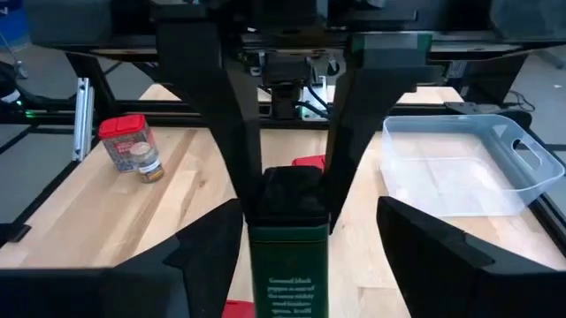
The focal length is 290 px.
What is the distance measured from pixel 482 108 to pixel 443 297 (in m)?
0.613

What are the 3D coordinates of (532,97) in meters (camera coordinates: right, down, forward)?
(1.978, -0.493, 2.269)

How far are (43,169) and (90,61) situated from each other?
5.829ft

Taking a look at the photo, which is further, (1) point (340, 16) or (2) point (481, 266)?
(1) point (340, 16)

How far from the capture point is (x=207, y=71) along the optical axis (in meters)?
0.095

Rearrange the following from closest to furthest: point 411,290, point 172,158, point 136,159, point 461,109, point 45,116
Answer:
point 411,290
point 136,159
point 172,158
point 461,109
point 45,116

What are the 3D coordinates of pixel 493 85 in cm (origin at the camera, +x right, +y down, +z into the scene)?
(148.6, -52.7, 202.2)

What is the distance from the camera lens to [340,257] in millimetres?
354

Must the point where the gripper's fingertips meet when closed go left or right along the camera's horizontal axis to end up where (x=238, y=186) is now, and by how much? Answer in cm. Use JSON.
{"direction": "left", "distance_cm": 3.0}

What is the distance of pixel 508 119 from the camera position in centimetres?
43.8

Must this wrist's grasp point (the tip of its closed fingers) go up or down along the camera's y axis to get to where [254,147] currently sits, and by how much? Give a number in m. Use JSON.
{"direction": "up", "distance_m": 0.023}

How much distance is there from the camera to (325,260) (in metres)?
0.106

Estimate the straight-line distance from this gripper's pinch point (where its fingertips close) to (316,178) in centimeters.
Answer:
2.6

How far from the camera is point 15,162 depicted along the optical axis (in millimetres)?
1865

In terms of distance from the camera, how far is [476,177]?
0.449m

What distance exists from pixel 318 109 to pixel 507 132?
0.311 metres

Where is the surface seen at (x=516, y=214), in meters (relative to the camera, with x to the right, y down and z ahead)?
(0.322, 0.076, 0.395)

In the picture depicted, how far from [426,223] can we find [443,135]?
1.720ft

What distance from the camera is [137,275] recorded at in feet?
0.140

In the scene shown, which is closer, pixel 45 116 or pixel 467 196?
pixel 467 196

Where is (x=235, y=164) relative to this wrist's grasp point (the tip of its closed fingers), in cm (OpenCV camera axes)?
(-3.1, -1.6, 0.9)

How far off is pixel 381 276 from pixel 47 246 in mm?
433

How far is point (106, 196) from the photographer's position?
0.445 metres

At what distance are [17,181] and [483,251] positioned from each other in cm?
236.2

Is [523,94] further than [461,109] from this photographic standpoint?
Yes

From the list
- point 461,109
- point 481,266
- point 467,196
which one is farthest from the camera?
point 461,109

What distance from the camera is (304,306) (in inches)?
4.36
